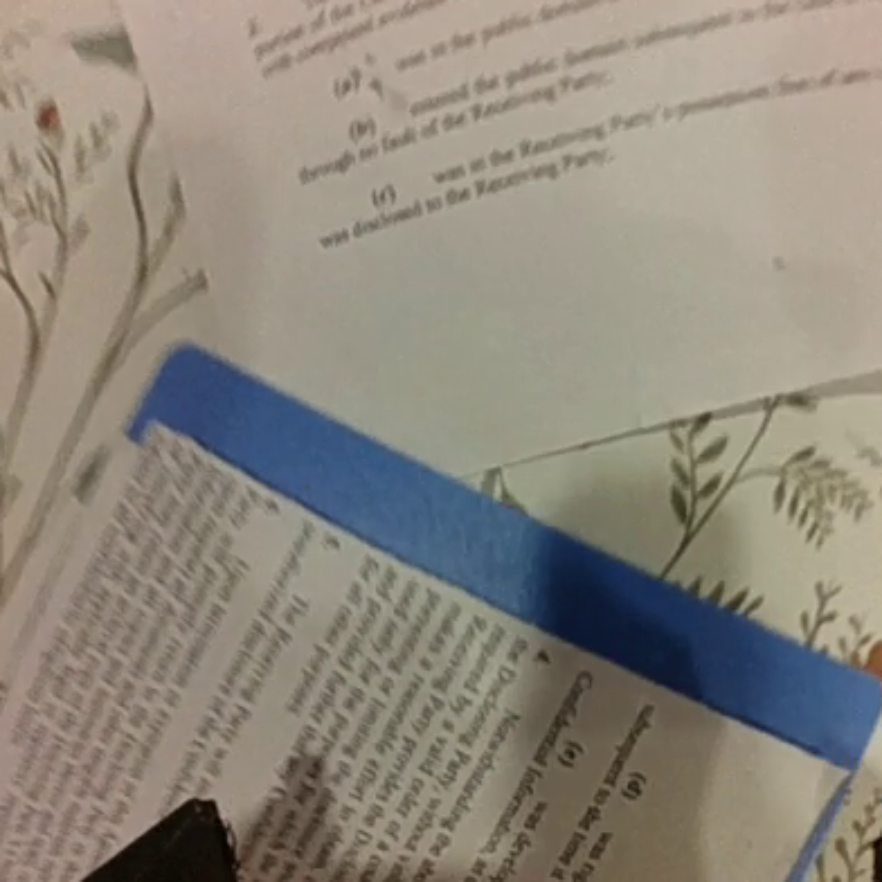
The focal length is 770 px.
- So is the printed page at (399,766) left of the fingers, or right of them?
- left
- Tell me how much farther the gripper must advance to line up with the printed page at (399,766).
- 1.3 inches ahead.
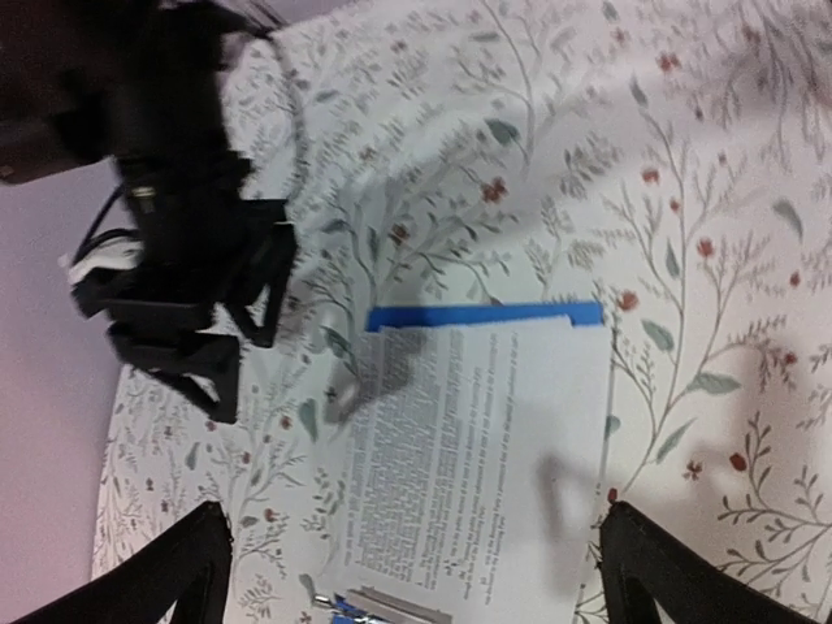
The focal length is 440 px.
- So is the files left of the fingers, or right of them?
- right
- Tell me how much farther the gripper must advance to line up with the files.
- 4.7 inches ahead.
